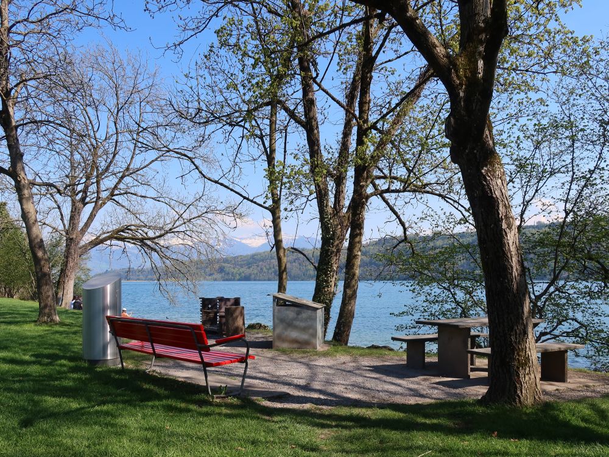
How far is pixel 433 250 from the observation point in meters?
15.6

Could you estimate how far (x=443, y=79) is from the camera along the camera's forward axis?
231 inches

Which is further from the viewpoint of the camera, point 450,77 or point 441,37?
point 441,37

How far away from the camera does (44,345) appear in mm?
8938

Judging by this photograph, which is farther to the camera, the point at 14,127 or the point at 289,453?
the point at 14,127

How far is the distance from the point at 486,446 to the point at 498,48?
3698mm

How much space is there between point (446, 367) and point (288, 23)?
277 inches

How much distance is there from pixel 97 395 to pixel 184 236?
18.1 meters

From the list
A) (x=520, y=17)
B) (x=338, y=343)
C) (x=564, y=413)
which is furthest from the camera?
(x=338, y=343)

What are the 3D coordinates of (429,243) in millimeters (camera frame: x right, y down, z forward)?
(3666, 439, 16078)

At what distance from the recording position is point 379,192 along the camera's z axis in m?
13.2

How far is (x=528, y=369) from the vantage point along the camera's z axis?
5.61 m

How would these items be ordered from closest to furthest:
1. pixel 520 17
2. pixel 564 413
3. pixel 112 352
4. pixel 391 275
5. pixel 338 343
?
pixel 564 413 → pixel 112 352 → pixel 520 17 → pixel 338 343 → pixel 391 275

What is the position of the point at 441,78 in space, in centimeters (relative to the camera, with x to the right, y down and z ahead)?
(148, -162, 590)

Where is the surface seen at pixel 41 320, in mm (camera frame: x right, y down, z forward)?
(-6054, 2107, 12555)

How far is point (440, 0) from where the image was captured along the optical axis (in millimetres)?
9180

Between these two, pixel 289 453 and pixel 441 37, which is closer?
pixel 289 453

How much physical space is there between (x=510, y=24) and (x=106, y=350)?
363 inches

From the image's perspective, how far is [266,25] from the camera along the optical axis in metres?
12.2

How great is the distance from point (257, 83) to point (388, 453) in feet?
25.7

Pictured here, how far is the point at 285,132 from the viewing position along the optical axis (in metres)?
16.8

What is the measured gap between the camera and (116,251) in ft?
81.6

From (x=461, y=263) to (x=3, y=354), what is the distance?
1209 centimetres
